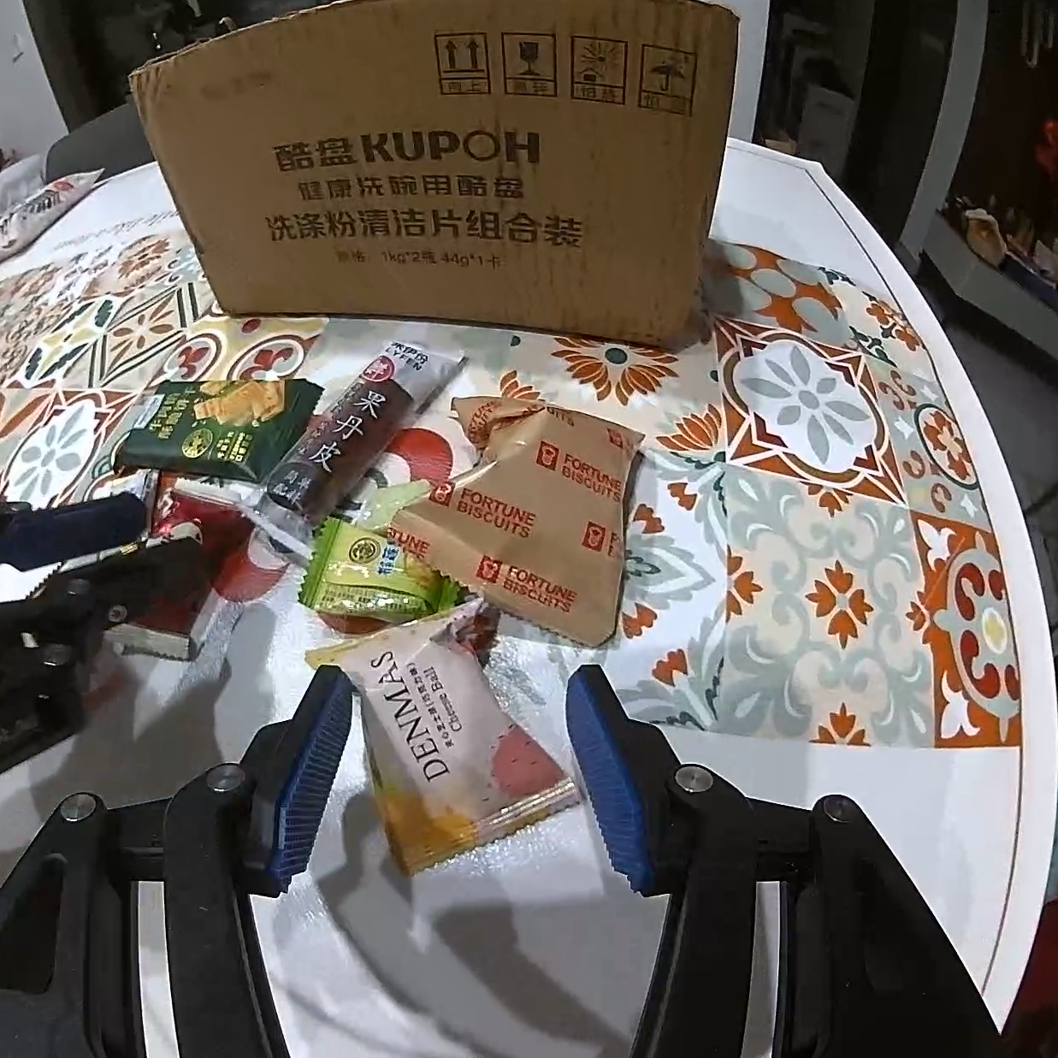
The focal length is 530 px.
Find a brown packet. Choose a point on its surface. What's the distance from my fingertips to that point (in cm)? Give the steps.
Where the fingertips would meet: pixel (462, 680), depth ≈ 12.9 cm
Brown packet: pixel (529, 530), depth ≈ 13.6 cm
Forward = object depth − fingertip depth = 13.6 − 12.9 = 0.7 cm
Right of the fingertips ≈ 1.7 cm
Down from the fingertips ≈ -3.8 cm
Straight-line distance = √(forward² + right² + down²) = √(0.7² + 1.7² + (-3.8)²) = 4.2 cm
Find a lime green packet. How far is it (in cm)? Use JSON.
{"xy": [357, 573], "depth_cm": 15.1}
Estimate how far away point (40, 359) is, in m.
0.277
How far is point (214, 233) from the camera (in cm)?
19.9
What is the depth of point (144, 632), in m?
0.155
